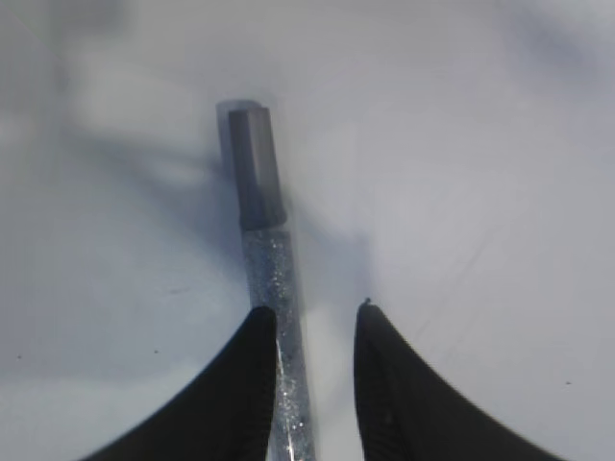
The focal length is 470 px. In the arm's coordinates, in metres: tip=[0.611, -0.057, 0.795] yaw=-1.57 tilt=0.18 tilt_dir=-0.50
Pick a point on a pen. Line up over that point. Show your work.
Pen: pixel (261, 260)
Spot straight below the gripper: (308, 298)
Offset right in the image ≈ -0.014 m
Offset up in the image ≈ 0.014 m
Image right, in the arm's axes = (cos(yaw), sin(yaw)) = (cos(-1.57), sin(-1.57)) = (0.001, -1.000)
Image up, in the arm's axes = (-sin(yaw), cos(yaw)) = (1.000, 0.001)
Move = offset right × image right + offset up × image up = -0.014 × (0.001, -1.000) + 0.014 × (1.000, 0.001) = (0.014, 0.014) m
Target = tip + move = (0.611, -0.057) + (0.014, 0.014) = (0.625, -0.043) m
Distance to move = √(0.014² + 0.014²) = 0.01980 m
Lined up already (within 0.02 m)? 0.01980 < 0.02, so yes
